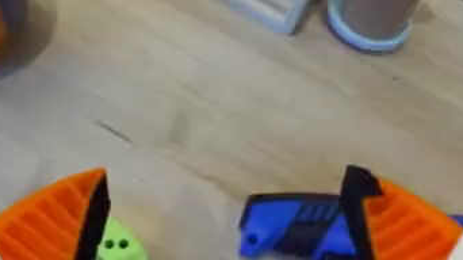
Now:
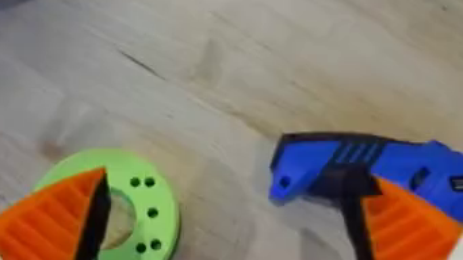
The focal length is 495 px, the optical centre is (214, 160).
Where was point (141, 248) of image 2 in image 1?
out of view
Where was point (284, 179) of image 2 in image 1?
[253, 236]
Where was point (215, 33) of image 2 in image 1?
[185, 103]
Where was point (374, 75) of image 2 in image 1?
[333, 139]
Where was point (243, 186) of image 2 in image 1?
[213, 246]
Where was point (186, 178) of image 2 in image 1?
[158, 239]
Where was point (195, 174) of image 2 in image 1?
[167, 235]
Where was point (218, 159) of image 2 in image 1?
[189, 220]
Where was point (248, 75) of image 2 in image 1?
[216, 141]
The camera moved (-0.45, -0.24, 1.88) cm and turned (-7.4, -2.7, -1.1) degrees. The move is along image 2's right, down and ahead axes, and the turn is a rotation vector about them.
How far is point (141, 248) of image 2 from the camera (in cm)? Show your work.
In image 1: out of view, so can't triangulate
Depth by eye ≈ 29.2 cm
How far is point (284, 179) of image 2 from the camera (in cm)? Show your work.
In image 1: (253, 236)
Lens distortion: small
Without the rotation = (253, 236) rotated by (7.4, 2.7, 1.1) degrees = (275, 173)
Shift in x = 275 - 284 = -9 px, too small to triangulate
Depth by eye ≈ 30.8 cm
